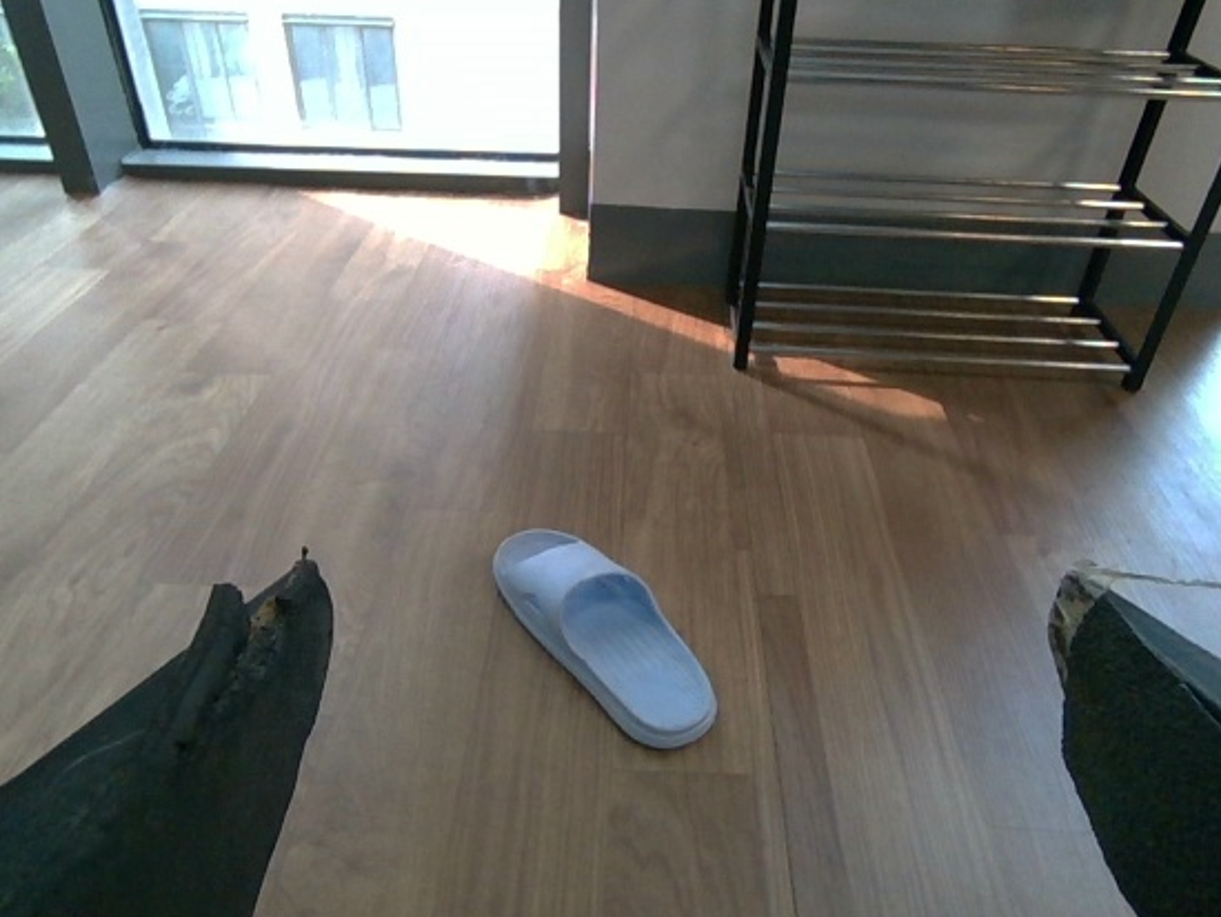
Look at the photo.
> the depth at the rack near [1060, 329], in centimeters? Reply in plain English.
Relative to the camera, the rack near [1060, 329] sits at a depth of 122.4 centimeters.
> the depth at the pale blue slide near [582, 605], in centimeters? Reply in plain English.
Relative to the camera, the pale blue slide near [582, 605] sits at a depth of 73.1 centimeters.
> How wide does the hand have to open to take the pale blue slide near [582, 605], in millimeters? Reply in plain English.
The estimated width of the pale blue slide near [582, 605] is 92 millimeters.
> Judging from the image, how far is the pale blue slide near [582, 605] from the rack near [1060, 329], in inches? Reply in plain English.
A straight line from the pale blue slide near [582, 605] to the rack near [1060, 329] would be 33.9 inches long.
